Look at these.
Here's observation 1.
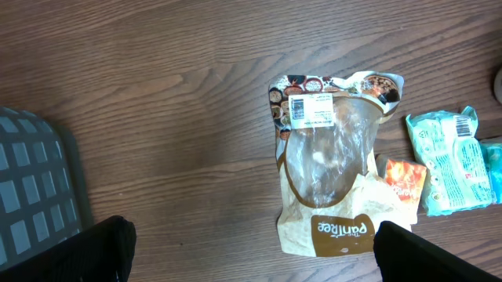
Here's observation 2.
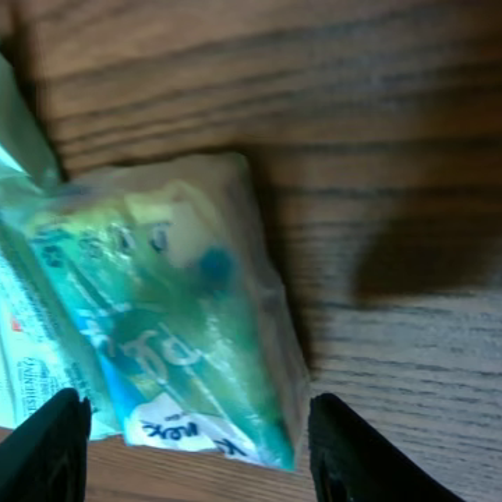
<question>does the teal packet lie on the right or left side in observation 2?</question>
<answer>left</answer>
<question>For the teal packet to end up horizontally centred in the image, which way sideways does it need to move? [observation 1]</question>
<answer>left</answer>
